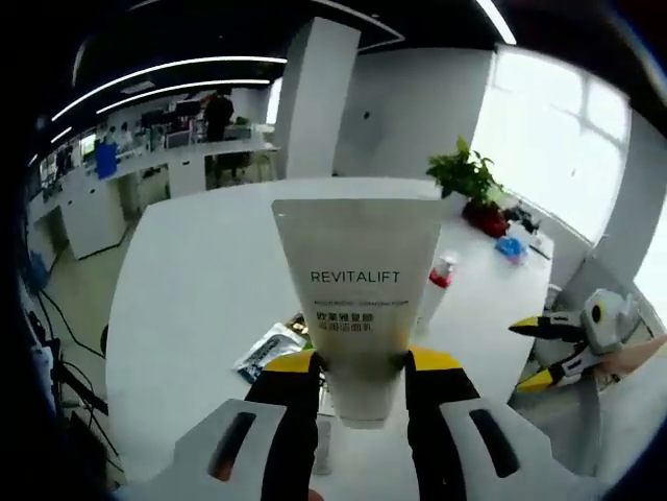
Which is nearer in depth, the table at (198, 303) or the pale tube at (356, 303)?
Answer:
the pale tube
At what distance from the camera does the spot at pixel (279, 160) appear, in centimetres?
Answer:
roughly 255.1 centimetres
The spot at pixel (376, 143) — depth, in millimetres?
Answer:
roughly 2857 millimetres
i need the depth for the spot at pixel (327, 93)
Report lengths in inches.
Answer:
roughly 84.1 inches
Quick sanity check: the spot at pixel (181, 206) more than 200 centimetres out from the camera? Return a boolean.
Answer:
false
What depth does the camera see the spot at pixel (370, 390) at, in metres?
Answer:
roughly 0.109 metres
